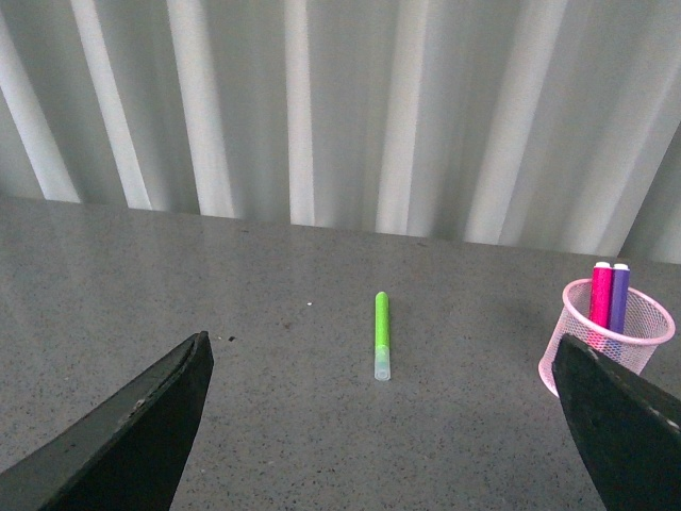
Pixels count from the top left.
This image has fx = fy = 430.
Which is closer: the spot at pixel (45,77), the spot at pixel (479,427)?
the spot at pixel (479,427)
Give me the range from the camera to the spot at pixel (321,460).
34.6 cm
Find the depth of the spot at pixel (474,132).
62.8 cm
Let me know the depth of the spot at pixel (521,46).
52.5 cm
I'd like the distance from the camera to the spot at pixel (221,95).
60.9 cm
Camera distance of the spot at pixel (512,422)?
38.6 cm
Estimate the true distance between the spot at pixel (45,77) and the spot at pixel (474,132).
65.7 cm
